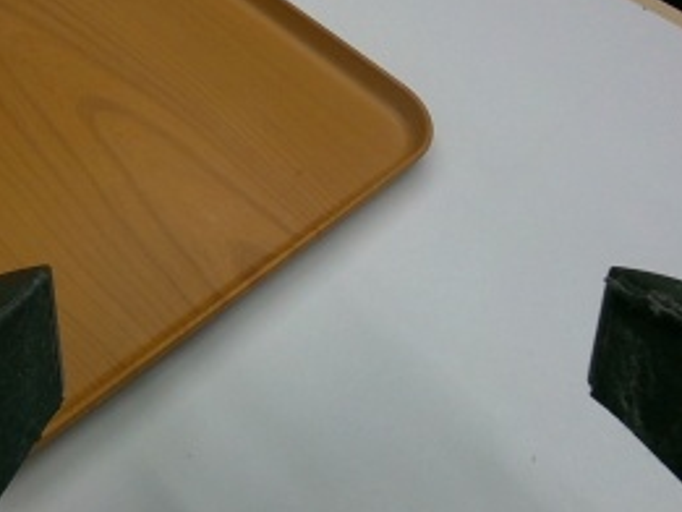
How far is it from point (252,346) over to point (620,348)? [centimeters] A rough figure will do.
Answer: 13 cm
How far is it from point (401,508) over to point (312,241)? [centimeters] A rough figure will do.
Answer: 10 cm
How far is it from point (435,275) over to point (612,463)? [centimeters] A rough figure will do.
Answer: 9 cm
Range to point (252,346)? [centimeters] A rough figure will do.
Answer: 19 cm
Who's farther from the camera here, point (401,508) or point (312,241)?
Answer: point (312,241)
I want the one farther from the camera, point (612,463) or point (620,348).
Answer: point (612,463)
